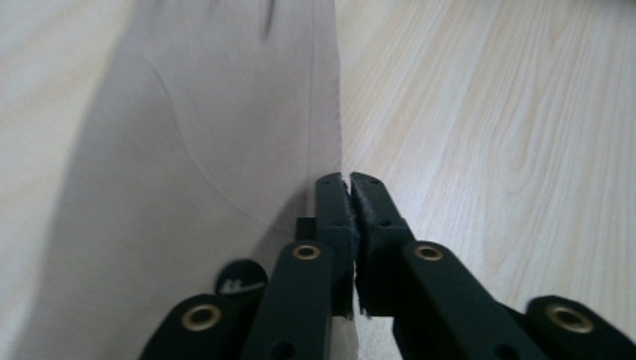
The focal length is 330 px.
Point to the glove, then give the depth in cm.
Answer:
(195, 150), 11.8 cm

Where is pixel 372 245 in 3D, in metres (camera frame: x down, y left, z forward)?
(0.016, -0.013, 0.077)

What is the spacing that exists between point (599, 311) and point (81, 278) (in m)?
0.21

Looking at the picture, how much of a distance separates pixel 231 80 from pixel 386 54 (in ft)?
0.28

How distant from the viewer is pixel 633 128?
7.52 inches

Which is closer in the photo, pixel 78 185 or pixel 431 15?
pixel 78 185

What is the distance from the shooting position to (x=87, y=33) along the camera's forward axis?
0.14m

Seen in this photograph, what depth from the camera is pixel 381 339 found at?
0.353 ft

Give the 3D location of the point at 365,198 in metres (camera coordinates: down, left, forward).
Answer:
(0.005, -0.014, 0.091)

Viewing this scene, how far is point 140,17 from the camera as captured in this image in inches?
5.99

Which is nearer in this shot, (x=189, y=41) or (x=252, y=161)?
(x=252, y=161)

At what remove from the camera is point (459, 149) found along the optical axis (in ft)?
0.53

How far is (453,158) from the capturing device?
158mm

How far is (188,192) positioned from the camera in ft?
0.35

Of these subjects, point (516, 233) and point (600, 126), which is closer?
point (516, 233)

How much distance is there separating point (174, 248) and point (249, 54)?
0.311 ft

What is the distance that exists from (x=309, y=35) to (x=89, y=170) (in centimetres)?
11.9

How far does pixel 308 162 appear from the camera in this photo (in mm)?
131
